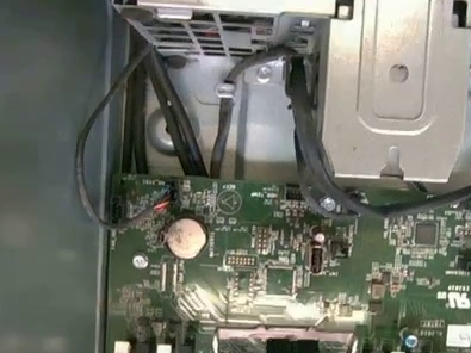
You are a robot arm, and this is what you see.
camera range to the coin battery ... 23.7cm
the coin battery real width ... 2.0cm
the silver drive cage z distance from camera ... 15.8cm
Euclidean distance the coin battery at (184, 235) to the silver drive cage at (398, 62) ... 13.4cm
